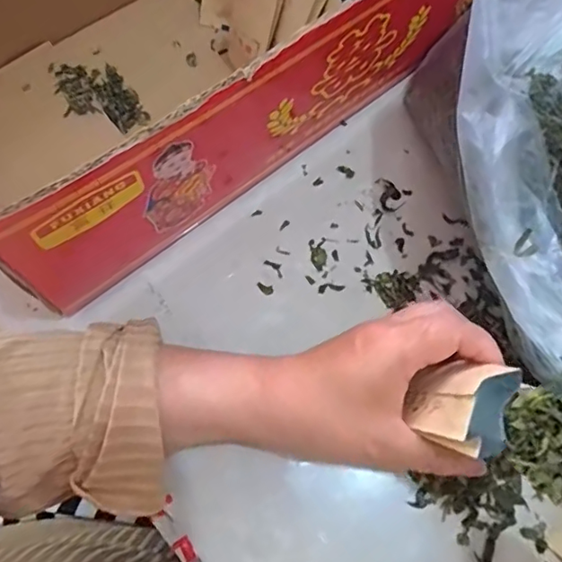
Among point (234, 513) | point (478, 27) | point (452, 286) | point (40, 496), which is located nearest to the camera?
point (478, 27)

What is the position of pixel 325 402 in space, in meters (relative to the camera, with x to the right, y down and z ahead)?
(0.022, 0.061, 0.290)

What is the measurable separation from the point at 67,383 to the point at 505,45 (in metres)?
0.30

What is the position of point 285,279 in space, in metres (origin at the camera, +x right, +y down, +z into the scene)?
(0.003, -0.003, 0.394)

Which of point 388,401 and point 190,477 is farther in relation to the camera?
point 190,477

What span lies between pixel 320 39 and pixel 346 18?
0.02 meters

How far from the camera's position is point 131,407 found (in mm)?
291

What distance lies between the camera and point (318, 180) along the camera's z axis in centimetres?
41.8

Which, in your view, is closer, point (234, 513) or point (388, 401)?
point (388, 401)

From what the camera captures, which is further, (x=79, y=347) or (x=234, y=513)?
(x=234, y=513)

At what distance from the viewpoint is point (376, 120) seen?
0.44 metres

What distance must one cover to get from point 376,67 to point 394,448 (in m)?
0.26

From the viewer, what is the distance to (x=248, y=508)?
354mm

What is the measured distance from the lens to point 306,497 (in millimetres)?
357

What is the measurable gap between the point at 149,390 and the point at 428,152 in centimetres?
28.1

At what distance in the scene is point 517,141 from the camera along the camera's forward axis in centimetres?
28.7

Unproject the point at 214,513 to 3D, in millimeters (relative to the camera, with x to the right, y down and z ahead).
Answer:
(-41, 139, 351)

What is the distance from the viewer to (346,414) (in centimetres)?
29.0

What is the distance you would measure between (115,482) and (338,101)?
284mm

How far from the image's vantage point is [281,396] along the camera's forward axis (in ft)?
0.96

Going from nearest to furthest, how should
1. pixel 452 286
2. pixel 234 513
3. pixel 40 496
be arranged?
pixel 40 496 → pixel 234 513 → pixel 452 286

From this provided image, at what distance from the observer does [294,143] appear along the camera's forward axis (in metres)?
0.40

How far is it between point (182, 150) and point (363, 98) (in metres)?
0.19
